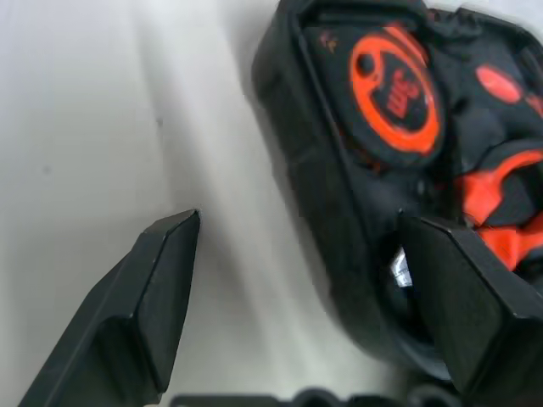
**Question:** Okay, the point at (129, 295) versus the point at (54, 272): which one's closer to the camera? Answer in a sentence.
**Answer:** Out of the point at (129, 295) and the point at (54, 272), closest to the camera is the point at (129, 295).

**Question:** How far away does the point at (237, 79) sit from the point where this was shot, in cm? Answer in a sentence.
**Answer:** Measured from the camera, the point at (237, 79) is 11.8 cm away.

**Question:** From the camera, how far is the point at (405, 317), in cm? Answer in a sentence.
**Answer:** The camera sees the point at (405, 317) at a depth of 9.3 cm.

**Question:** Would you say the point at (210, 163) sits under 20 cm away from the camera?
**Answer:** Yes.

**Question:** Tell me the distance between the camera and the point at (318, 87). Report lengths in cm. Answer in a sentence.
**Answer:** Seen from the camera, the point at (318, 87) lies at a depth of 9.9 cm.

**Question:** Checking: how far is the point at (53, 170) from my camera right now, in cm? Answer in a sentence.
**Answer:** The point at (53, 170) appears at a camera distance of 8.8 cm.

